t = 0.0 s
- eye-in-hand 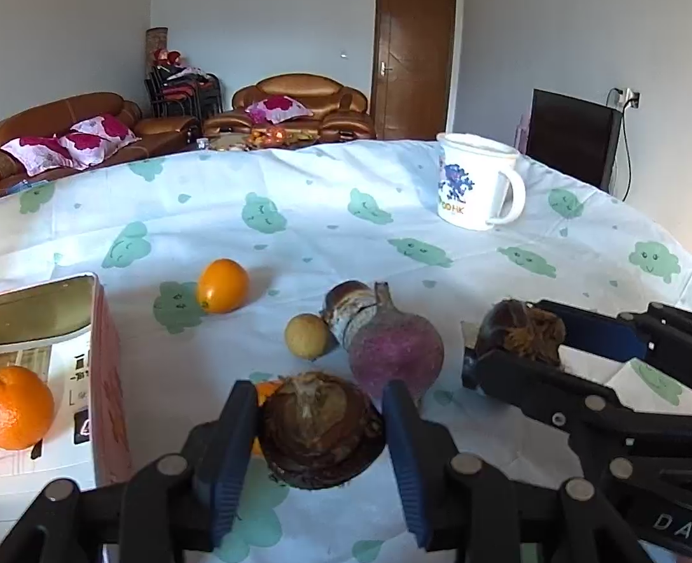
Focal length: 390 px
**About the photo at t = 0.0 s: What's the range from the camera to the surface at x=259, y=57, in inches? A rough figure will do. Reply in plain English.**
Looks like 145 inches.

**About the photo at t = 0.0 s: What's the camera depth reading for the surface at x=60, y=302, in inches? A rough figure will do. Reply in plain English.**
Roughly 8 inches from the viewpoint.

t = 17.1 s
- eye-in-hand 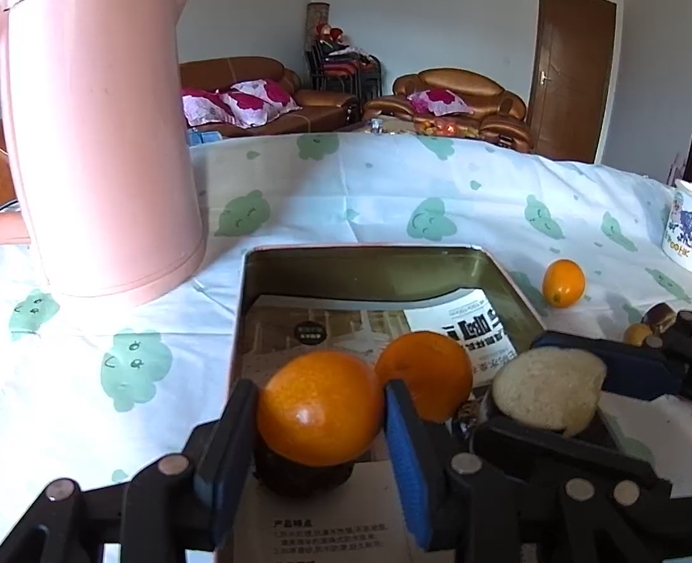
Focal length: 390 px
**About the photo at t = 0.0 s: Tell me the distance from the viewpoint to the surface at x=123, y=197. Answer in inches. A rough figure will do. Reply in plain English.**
It's about 14 inches away.

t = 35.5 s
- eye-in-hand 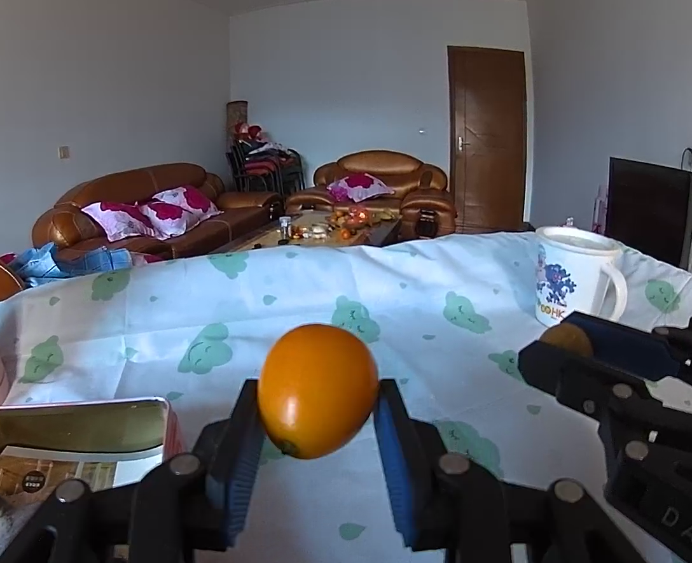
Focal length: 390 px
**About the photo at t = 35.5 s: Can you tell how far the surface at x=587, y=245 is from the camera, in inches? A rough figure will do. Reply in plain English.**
Close to 14 inches.

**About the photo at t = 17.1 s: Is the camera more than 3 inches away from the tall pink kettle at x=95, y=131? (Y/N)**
Y

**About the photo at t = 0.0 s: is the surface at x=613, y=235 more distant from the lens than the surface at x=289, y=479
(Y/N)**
Y

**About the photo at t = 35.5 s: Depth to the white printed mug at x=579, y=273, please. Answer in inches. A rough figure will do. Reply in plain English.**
13 inches or so.

